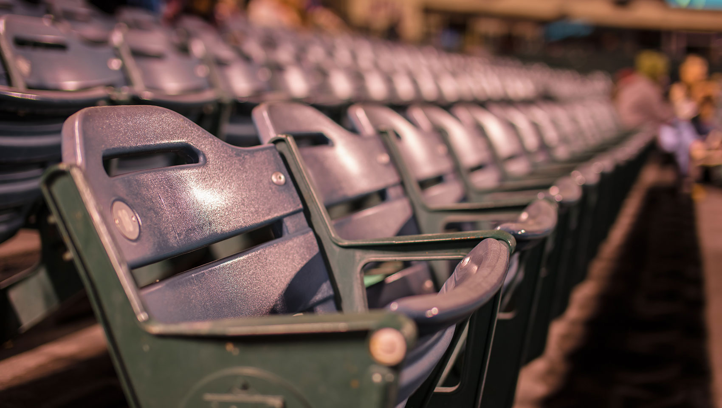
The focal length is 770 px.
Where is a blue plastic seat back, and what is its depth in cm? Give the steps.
Position in the image: (199, 214)
Endpoints: (71, 117), (331, 303)
Size in the image = √((331 − 71)² + (303 − 117)²) = 320 px
Real size ≈ 46.0 cm
Distance = focal length × real size / size in the image = 770 × 46.0 / 320 = 110.7 cm
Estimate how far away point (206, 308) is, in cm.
107.6
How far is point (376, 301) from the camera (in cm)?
140.9
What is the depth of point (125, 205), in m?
1.03
